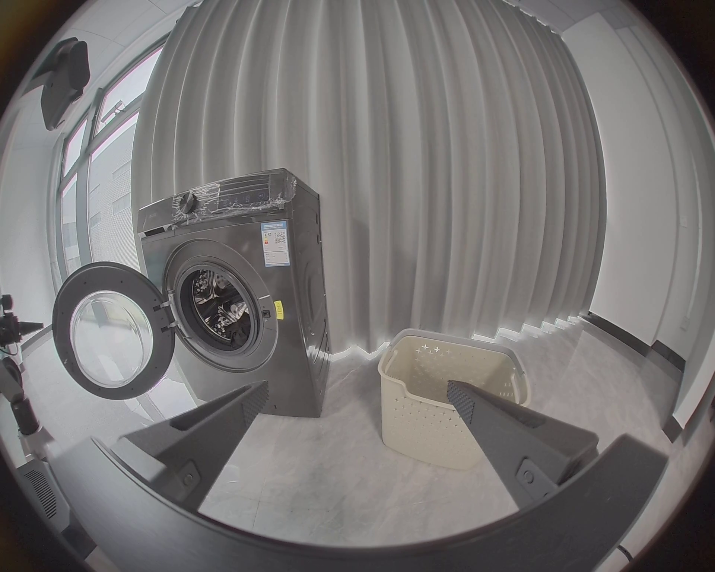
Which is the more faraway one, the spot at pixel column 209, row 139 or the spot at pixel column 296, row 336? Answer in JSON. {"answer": "spot at pixel column 209, row 139"}
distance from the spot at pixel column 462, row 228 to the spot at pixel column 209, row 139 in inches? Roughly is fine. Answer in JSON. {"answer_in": 54}
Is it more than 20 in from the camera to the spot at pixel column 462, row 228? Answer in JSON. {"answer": true}
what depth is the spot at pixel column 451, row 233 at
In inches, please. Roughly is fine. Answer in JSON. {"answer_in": 34}
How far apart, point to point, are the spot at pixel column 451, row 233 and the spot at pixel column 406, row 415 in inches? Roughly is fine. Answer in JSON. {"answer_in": 31}
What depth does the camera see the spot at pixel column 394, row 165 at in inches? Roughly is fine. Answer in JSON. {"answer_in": 32}
